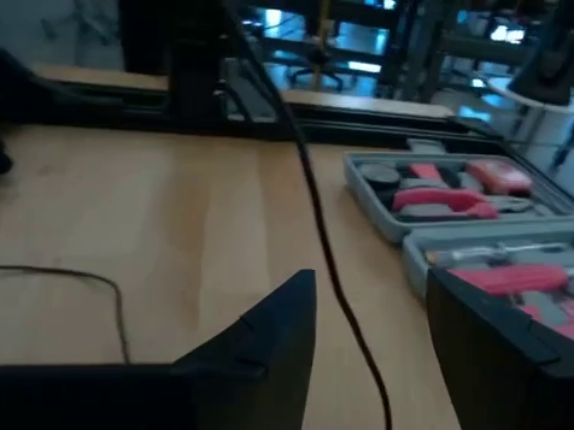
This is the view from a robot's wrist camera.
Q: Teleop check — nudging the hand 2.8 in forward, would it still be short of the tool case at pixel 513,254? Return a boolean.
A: True
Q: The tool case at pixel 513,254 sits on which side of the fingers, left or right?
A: The answer is right.
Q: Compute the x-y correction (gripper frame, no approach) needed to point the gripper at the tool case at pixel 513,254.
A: It's 4.8 in right and 2.9 in down in the gripper's frame.
